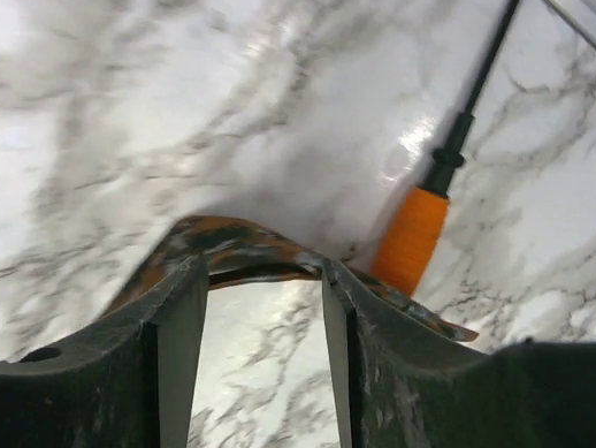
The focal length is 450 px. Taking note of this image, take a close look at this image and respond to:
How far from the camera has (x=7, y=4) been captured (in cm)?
21.2

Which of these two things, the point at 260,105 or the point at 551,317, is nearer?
the point at 260,105

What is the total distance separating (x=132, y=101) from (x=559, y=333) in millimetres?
278

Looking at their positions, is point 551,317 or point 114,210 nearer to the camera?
point 114,210

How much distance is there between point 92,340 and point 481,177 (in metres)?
0.216

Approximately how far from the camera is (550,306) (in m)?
0.269

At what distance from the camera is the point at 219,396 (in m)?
0.285

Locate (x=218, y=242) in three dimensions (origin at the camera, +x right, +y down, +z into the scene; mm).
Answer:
(-40, 9, 223)

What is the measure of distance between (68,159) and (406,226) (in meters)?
0.182

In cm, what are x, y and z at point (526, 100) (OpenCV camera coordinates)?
(11.7, -6.3, 23.2)

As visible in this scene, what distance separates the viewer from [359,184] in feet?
0.802

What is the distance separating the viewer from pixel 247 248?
21.5cm

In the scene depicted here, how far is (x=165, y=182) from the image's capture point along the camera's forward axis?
0.793 ft

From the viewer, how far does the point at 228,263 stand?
214mm

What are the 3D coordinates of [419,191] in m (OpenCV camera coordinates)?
(0.061, -0.016, 0.229)

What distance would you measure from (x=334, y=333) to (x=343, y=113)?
0.455 feet

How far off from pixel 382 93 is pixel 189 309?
15.7 centimetres

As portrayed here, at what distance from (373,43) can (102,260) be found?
18.9 centimetres

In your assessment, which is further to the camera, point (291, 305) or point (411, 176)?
point (291, 305)

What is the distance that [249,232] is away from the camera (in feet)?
0.753

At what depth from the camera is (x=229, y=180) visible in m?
0.242
